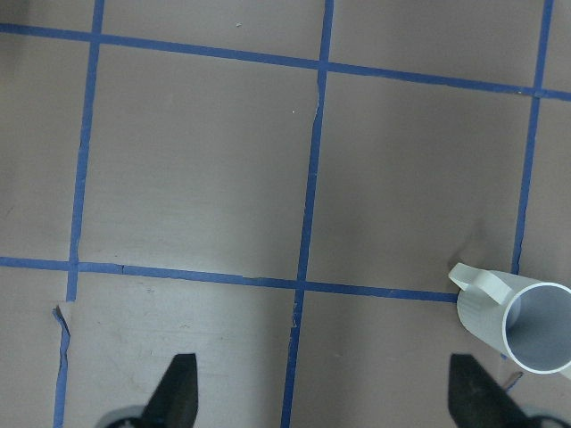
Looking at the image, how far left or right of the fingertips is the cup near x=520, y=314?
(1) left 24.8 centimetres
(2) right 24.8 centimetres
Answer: 2
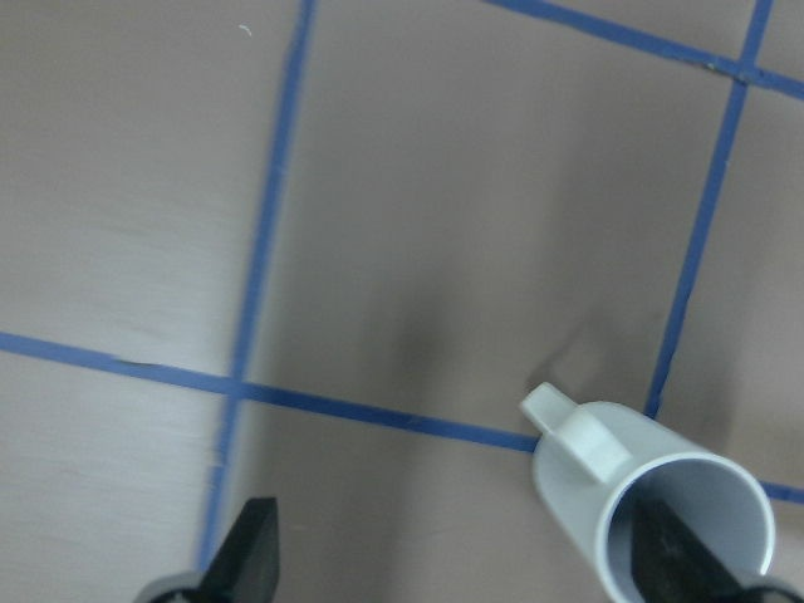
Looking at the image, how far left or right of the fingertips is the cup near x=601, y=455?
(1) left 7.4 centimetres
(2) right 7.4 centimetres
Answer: 2
